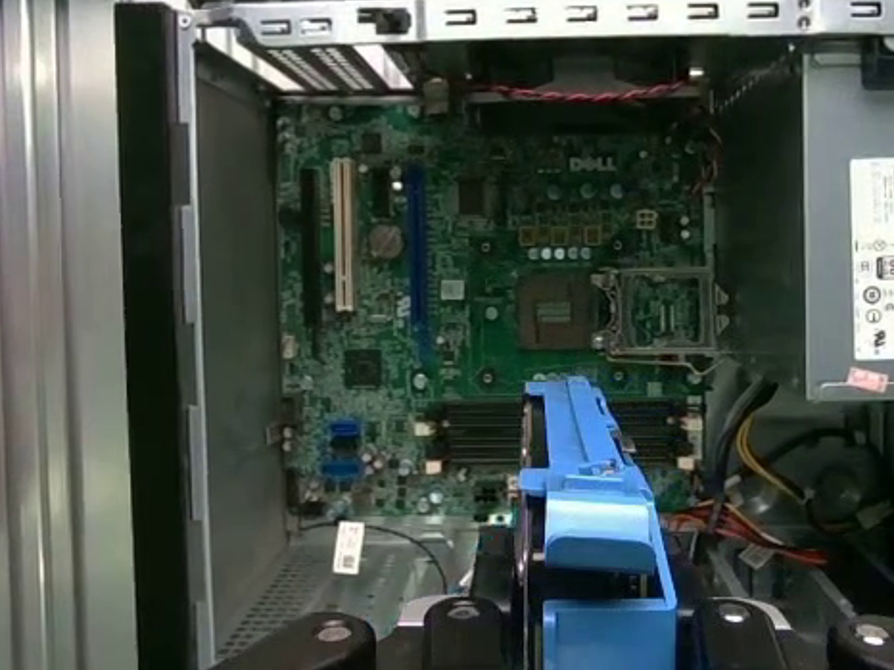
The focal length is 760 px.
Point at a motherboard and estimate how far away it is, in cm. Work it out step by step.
Pixel: (467, 260)
Edge pixels: (282, 313), (719, 304)
Apparent size = √((719 - 282)² + (313 - 304)²) = 437 px
Actual size ≈ 24.6 cm
Distance from the camera = focal length × actual size / apparent size = 760 × 24.6 / 437 = 42.8 cm
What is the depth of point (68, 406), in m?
0.459
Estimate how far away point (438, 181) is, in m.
0.434
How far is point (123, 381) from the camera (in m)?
0.458
